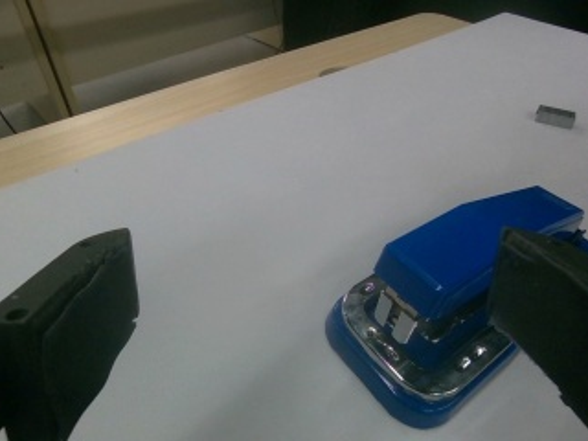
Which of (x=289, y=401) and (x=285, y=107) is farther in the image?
(x=285, y=107)

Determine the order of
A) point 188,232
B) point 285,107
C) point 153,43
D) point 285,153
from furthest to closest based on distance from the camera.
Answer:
point 153,43 → point 285,107 → point 285,153 → point 188,232

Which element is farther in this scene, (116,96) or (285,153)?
(116,96)

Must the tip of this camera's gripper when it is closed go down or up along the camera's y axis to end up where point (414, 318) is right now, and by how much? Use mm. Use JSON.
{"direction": "down", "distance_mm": 24}

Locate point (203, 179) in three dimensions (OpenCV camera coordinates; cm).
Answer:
(-5.4, -2.5, 23.5)

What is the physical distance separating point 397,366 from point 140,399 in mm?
93

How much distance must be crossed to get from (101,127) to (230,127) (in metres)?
0.114

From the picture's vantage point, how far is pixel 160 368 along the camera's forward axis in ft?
0.494

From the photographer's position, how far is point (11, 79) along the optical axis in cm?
107.6

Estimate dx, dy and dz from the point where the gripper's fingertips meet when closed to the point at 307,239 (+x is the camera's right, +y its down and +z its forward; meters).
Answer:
(0.003, 0.003, 0.091)

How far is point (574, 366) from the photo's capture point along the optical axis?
0.068m

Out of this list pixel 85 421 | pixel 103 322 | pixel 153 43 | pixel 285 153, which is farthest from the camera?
pixel 153 43

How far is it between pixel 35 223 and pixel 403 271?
0.618ft

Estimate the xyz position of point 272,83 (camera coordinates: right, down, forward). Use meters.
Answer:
(-0.021, -0.131, 0.378)

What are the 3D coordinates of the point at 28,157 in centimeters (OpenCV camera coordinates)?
(-19.3, -4.6, 27.5)

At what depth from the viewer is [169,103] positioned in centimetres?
34.1

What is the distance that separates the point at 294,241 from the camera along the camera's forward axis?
0.203 m

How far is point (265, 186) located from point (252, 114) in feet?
0.272

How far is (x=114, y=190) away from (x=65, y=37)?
118.7 cm

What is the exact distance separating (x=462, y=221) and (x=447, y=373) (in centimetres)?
5.3

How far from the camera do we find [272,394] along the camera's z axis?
147 millimetres

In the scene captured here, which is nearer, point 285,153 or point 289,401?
point 289,401

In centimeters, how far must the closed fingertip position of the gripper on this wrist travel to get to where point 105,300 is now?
5.9

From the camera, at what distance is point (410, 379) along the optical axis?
0.138 m

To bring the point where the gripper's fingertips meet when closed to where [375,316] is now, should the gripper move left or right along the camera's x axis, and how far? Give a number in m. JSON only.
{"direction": "right", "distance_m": 0.025}

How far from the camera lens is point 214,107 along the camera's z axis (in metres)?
0.341

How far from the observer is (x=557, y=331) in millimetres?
71
